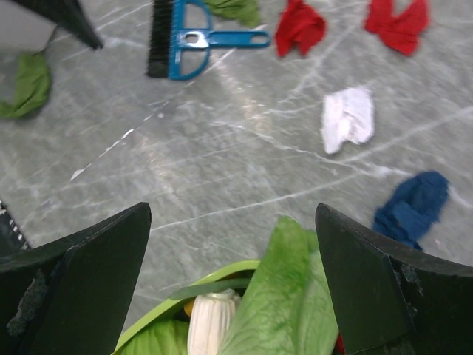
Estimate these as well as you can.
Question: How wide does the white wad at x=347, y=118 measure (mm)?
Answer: 57 mm

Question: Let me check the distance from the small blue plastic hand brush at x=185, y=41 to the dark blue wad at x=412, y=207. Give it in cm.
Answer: 34.0 cm

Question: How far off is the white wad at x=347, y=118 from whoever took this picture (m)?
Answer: 0.337 m

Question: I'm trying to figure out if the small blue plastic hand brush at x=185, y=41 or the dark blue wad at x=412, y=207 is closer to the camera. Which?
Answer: the dark blue wad

